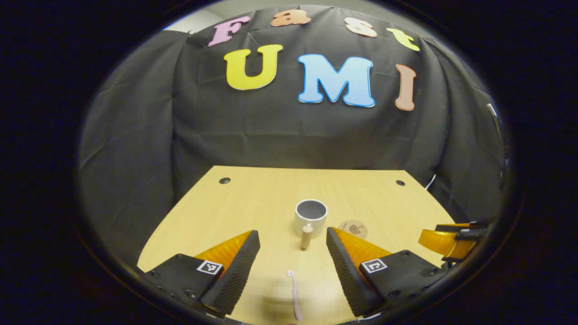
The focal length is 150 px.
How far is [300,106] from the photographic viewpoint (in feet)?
2.105

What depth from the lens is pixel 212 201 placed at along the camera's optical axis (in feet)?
1.528

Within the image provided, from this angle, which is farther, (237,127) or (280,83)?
(237,127)

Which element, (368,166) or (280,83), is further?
(368,166)

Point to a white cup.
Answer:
[310,216]

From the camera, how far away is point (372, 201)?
46.8 cm

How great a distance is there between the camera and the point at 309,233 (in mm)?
264

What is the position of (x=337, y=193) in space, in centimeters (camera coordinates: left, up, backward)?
(-18.8, -13.1, -52.8)

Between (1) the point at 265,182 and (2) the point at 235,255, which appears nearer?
(2) the point at 235,255

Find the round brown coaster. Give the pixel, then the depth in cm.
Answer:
(352, 229), 35.7 cm

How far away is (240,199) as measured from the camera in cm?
49.1

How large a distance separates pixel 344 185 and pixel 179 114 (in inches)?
44.45

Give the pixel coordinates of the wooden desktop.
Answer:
(253, 203)

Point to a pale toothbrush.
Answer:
(294,295)

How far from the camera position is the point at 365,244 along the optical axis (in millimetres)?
90

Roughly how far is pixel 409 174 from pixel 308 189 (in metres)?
0.693

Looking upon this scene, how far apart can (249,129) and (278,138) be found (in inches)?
6.80

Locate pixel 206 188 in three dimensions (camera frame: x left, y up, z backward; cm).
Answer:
(35.8, -11.7, -53.8)

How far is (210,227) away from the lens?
1.155ft

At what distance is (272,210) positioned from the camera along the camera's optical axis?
1.467 ft

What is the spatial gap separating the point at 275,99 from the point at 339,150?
0.432m
